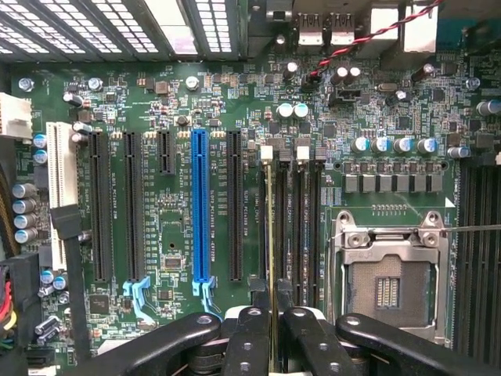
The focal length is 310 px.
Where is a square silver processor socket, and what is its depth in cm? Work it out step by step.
Pixel: (388, 281)
Endpoints: (328, 272), (447, 277)
Span in pixels = sqrt((447 - 328)^2 + (277 - 272)^2) = 119 px
Real span: about 7.6 cm
Distance = focal length * real span / span in pixels = 310 * 7.6 / 119 = 19.8 cm
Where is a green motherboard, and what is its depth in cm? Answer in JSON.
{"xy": [181, 235], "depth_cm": 19.4}
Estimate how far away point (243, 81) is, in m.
0.188
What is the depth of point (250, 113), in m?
0.190
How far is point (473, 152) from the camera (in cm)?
19.0
